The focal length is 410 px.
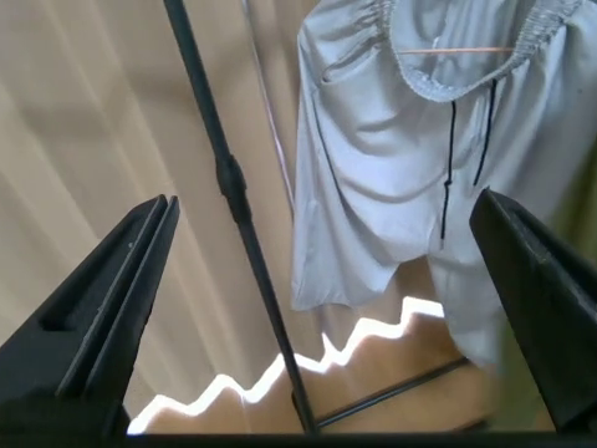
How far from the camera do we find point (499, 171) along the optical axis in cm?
59.9

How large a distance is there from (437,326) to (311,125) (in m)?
0.833

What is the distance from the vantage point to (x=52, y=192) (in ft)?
2.354

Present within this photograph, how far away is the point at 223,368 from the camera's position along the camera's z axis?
3.755ft

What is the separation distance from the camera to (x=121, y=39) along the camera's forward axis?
0.631 m

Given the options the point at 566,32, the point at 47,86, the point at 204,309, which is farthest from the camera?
the point at 204,309

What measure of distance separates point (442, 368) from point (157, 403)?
820 mm

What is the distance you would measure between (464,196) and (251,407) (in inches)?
34.55

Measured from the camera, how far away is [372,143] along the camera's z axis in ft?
2.102

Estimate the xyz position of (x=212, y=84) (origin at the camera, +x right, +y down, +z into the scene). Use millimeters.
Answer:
(-157, -255, 731)

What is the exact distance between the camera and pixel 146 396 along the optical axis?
43.15 inches

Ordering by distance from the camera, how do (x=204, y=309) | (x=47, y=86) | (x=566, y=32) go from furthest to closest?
1. (x=204, y=309)
2. (x=47, y=86)
3. (x=566, y=32)

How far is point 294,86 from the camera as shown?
78.6 cm

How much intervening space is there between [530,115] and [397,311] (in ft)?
2.627

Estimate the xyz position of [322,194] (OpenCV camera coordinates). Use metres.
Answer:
(0.045, -0.055, 0.755)

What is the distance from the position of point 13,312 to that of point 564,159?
3.364 feet

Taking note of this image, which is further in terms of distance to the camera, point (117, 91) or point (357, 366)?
point (357, 366)

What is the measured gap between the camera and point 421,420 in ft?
3.508

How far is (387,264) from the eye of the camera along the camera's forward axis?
2.698 feet

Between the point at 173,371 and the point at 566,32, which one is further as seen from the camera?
the point at 173,371

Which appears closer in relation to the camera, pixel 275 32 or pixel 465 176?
pixel 465 176

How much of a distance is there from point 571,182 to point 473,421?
0.753 m

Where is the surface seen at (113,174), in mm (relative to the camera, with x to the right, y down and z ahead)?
(-342, -91, 740)
